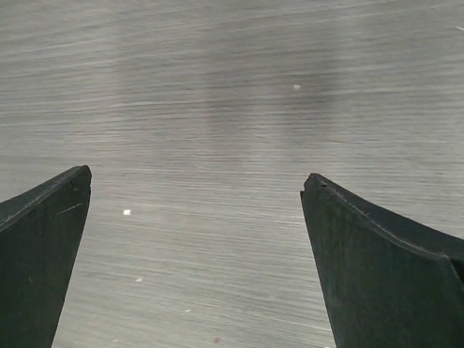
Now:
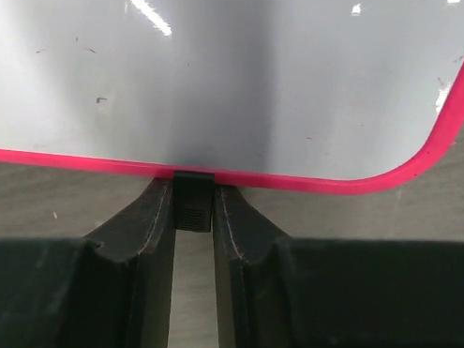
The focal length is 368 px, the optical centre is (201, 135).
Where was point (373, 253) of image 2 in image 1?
on the gripper
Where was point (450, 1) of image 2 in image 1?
out of view
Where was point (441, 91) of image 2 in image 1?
out of view
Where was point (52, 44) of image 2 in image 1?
out of view
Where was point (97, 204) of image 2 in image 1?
out of view
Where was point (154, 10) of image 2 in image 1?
out of view
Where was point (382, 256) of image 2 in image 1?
on the gripper
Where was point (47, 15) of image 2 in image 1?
out of view
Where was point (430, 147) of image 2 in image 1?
out of view
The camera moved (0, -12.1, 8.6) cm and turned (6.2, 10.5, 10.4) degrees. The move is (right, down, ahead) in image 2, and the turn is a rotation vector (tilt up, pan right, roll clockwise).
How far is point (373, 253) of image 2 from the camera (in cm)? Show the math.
Same point in image 1: it moves with the camera, so can't triangulate
Estimated depth ≈ 3.3 cm
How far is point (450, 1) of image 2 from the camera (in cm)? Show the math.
Same point in image 1: out of view, so can't triangulate
Estimated depth ≈ 9.2 cm
